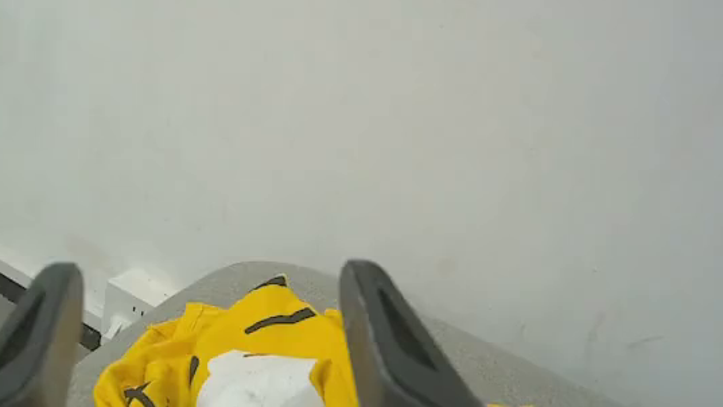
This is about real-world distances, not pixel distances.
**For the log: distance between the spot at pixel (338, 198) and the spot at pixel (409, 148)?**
about 9.9 centimetres

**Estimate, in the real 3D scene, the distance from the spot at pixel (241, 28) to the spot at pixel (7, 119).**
about 42.7 centimetres

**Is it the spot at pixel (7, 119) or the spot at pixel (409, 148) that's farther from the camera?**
the spot at pixel (7, 119)

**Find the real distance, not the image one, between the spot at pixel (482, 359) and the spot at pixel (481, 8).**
about 29.7 centimetres

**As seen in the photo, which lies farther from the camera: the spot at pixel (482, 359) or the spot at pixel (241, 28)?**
the spot at pixel (241, 28)

